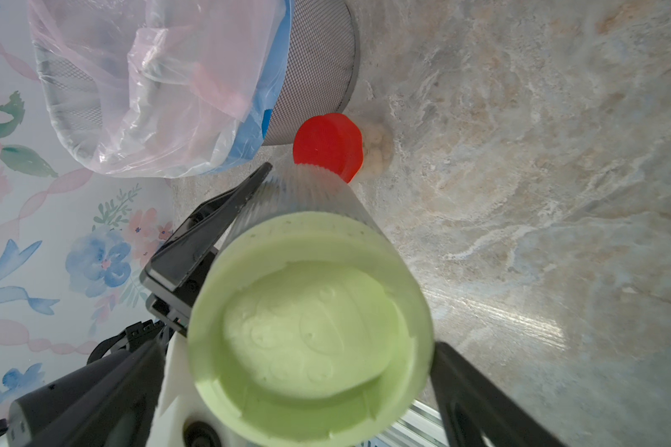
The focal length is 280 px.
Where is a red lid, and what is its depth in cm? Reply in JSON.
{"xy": [327, 145], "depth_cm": 27.7}
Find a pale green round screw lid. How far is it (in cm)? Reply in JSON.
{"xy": [310, 323], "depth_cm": 8.8}
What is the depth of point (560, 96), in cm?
26.5
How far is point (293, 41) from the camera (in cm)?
25.9
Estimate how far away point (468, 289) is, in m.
0.331
